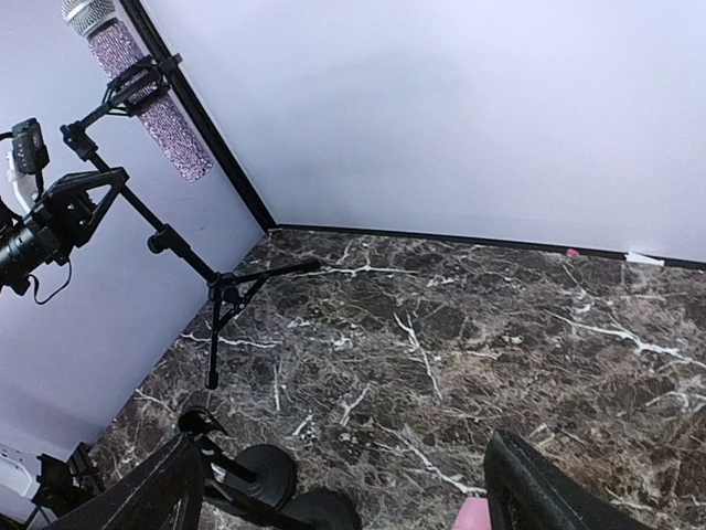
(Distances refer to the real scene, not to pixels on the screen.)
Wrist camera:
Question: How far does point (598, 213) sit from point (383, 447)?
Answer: 44.6 cm

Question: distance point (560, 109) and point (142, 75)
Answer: 47.5 cm

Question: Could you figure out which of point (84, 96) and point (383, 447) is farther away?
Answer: point (84, 96)

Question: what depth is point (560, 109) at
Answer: 40.0 cm

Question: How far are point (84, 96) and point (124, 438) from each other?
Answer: 68.9 cm

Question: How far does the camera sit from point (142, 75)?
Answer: 27.8 cm

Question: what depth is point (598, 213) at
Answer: 46.7 cm

